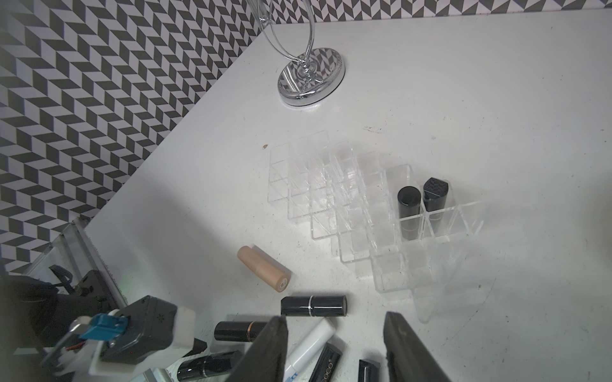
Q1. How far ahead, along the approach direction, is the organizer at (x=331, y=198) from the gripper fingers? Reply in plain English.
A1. Only counting the approach direction, the organizer at (x=331, y=198) is forward of the fingertip plane by 213 mm.

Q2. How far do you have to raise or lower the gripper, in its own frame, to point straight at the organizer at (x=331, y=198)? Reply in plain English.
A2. The TCP, moving up or down in the gripper's own frame to center on the organizer at (x=331, y=198), needs to go 47 mm down.

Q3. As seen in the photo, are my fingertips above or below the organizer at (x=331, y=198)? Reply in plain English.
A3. In the photo, the fingertips are below the organizer at (x=331, y=198).

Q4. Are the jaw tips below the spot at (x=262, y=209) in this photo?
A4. Yes.

